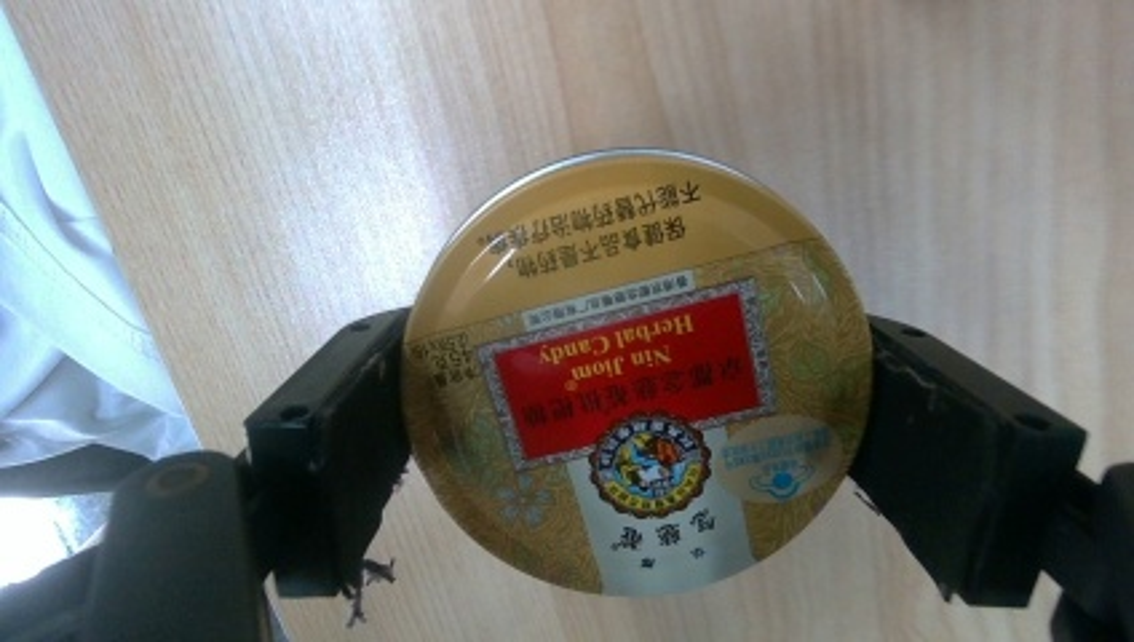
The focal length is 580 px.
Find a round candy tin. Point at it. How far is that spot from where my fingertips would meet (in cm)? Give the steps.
Where the fingertips would meet: pixel (612, 354), depth ≈ 11.2 cm
Round candy tin: pixel (635, 394), depth ≈ 8.2 cm
Forward = object depth − fingertip depth = 8.2 − 11.2 = -3.0 cm
Right of the fingertips ≈ 0.1 cm
Down from the fingertips ≈ 0.4 cm
Total distance = √(forward² + right² + down²) = √((-3.0)² + 0.1² + 0.4²) = 3.0 cm
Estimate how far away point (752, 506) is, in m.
0.087
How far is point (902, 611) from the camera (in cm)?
17.3
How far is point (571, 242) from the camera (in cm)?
7.7
